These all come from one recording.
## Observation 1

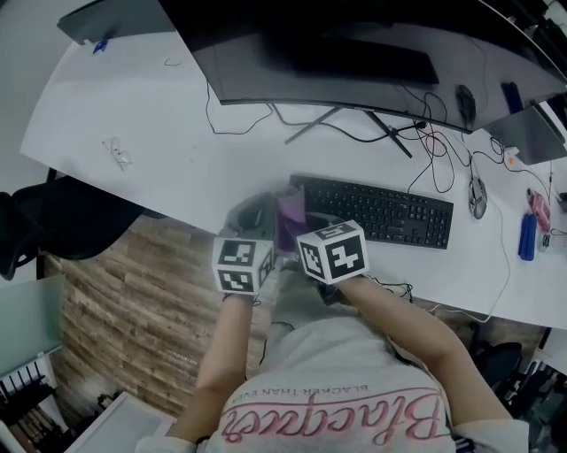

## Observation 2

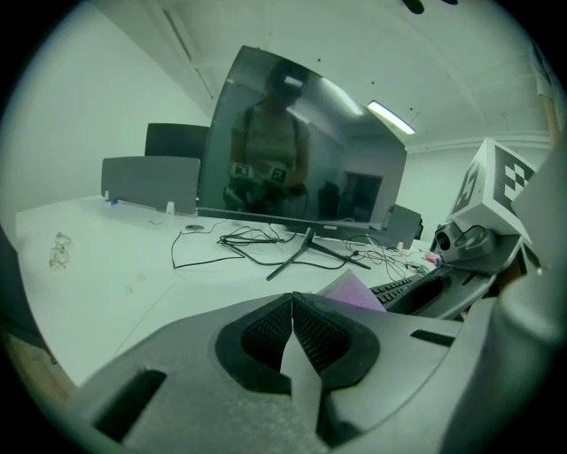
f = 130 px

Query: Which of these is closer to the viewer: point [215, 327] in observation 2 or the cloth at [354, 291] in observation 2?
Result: Point [215, 327] in observation 2, I think.
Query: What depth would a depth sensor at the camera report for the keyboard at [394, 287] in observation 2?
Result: Roughly 0.240 metres.
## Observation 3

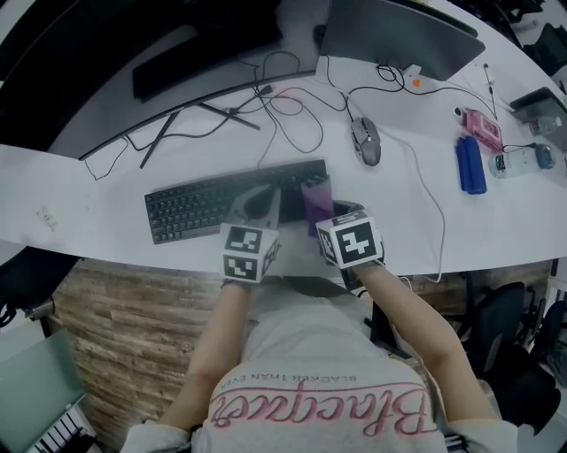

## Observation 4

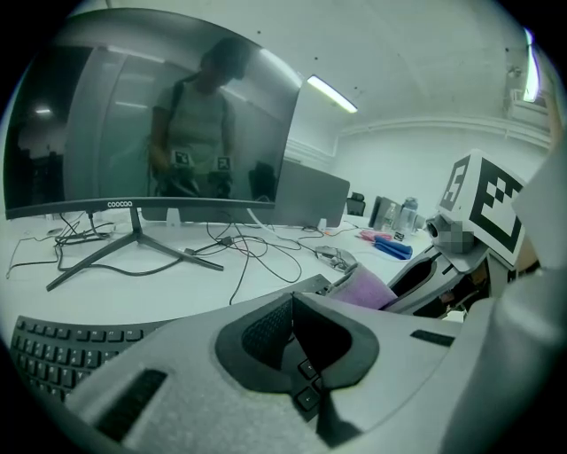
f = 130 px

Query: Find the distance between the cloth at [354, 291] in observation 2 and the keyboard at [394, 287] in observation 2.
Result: Close to 0.254 metres.
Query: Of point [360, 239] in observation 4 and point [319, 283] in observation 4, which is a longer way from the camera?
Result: point [360, 239] in observation 4
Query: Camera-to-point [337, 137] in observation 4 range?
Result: Around 3.488 metres.
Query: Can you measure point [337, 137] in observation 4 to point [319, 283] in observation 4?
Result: Close to 4.543 metres.
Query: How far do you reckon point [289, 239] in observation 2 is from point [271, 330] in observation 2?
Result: About 0.430 metres apart.
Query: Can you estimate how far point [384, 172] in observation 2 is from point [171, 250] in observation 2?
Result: About 0.644 metres.
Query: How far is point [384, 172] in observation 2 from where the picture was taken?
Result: Depth: 0.367 metres.
